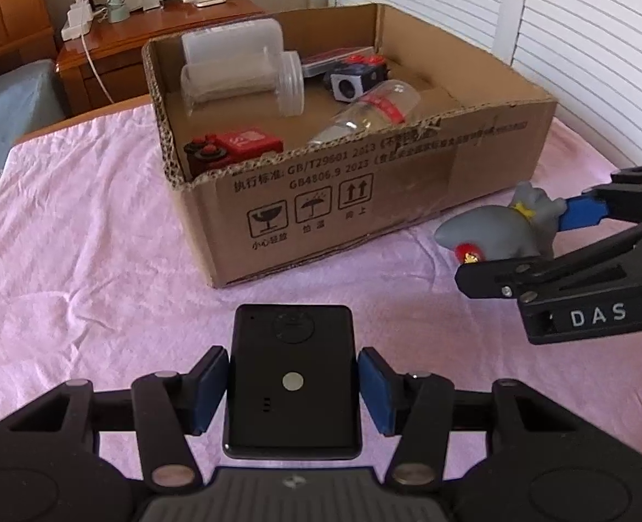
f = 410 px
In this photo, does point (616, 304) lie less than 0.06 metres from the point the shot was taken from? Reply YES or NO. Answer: NO
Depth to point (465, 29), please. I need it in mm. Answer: 692 millimetres
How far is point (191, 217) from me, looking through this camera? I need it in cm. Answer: 17.5 centimetres
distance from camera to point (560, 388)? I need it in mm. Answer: 182 millimetres
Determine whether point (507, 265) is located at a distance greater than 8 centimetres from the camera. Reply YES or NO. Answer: YES
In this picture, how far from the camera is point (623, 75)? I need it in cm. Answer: 40.1 centimetres
